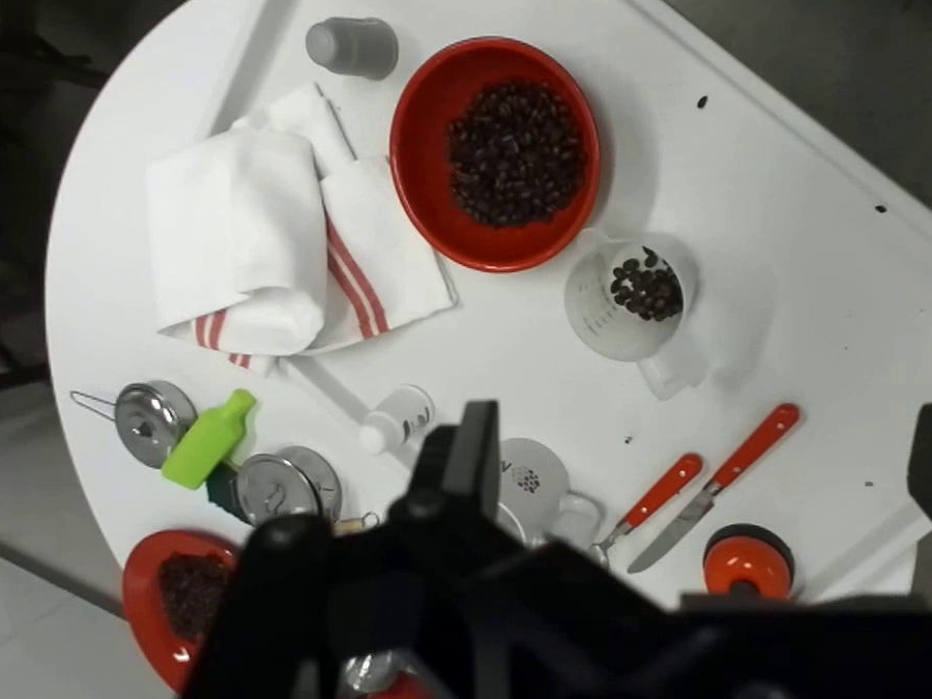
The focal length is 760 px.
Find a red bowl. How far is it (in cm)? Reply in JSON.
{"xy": [428, 167], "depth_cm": 59.1}
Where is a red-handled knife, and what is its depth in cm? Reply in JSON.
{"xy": [751, 450], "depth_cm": 58.1}
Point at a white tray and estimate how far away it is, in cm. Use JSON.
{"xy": [847, 354], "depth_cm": 54.6}
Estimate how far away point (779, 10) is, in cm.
117.5
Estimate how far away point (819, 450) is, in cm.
57.4
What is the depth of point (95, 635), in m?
1.14
